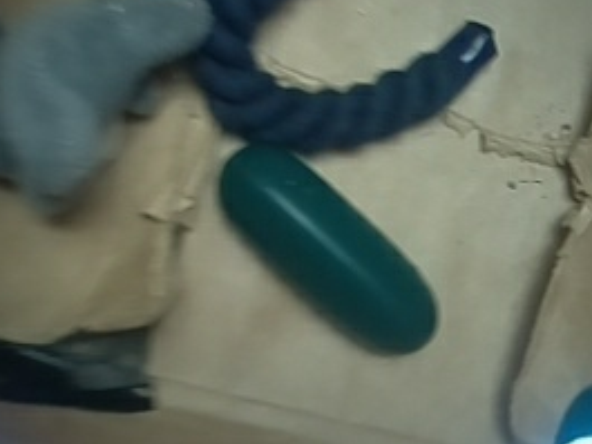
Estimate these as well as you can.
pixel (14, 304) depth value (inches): 7.6
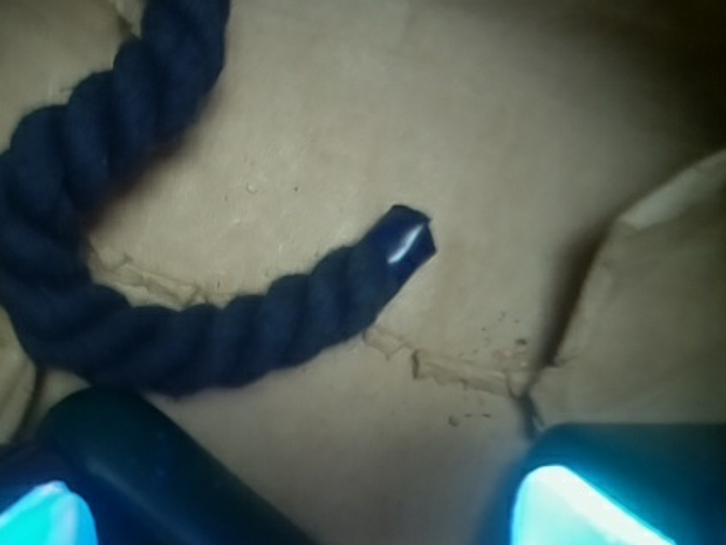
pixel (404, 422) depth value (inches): 4.8
